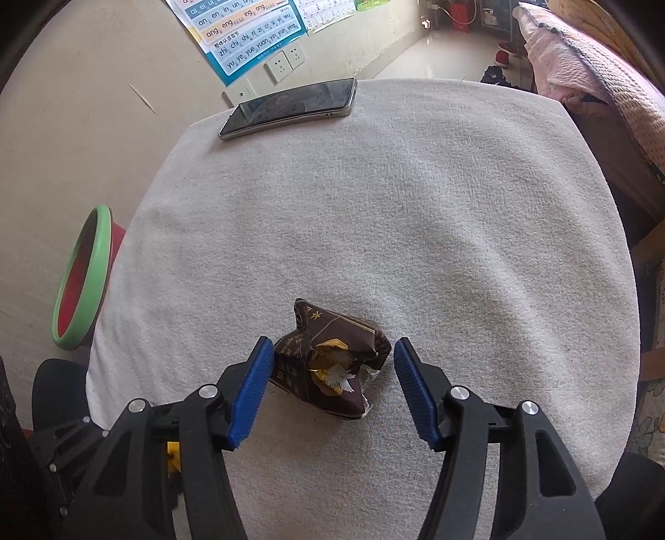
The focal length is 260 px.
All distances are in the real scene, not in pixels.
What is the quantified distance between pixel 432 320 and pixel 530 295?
6.2 centimetres

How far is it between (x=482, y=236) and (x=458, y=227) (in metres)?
0.016

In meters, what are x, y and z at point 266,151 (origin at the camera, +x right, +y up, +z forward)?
(-0.063, 0.123, 0.216)

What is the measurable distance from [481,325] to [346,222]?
104 mm

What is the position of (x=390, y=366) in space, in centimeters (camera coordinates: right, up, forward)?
(3.0, -4.5, 12.5)

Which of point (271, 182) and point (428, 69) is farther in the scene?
point (428, 69)

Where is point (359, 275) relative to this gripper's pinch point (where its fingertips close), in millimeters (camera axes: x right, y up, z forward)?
(15, 39, 18)

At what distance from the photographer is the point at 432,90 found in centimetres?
19.4

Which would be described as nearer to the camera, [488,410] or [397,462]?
[488,410]

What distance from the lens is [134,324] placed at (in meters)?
0.194

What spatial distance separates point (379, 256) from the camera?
149mm

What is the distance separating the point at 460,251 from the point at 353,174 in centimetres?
9.4

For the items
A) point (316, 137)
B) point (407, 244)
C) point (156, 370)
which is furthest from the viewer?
point (316, 137)

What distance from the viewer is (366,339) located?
0.312ft

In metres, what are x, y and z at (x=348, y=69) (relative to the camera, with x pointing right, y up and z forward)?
(0.069, 0.906, 0.821)

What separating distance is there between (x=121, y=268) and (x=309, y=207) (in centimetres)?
25.4

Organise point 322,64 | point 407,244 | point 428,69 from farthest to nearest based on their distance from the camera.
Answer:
point 428,69 → point 322,64 → point 407,244

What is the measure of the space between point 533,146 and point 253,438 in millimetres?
300

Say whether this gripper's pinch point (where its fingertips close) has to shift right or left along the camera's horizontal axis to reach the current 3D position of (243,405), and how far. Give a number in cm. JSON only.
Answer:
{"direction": "left", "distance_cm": 3.1}

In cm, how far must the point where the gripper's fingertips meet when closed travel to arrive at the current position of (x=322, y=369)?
3.3

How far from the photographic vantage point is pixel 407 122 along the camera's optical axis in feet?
0.601

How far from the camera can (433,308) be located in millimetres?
129

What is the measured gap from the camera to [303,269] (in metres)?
0.160

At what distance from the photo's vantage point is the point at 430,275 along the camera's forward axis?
136 millimetres

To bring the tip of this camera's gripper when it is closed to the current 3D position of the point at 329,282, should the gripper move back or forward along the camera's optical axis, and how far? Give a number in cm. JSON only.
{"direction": "forward", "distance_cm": 2.2}

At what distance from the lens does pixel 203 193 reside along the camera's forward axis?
22.4 centimetres

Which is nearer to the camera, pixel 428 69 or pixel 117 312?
pixel 117 312
